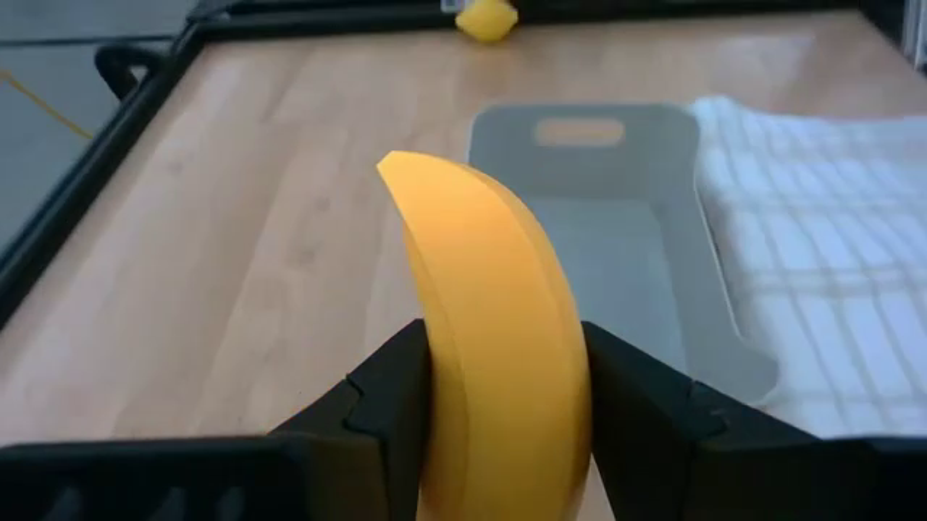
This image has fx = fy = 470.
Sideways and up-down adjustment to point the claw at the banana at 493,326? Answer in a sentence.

Lining the jaws up with the banana at 493,326 requires a translation of 0.005 m left and 0.016 m up.

